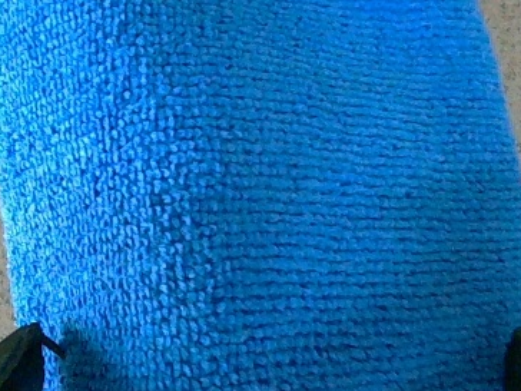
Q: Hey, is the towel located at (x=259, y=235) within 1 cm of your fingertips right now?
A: No
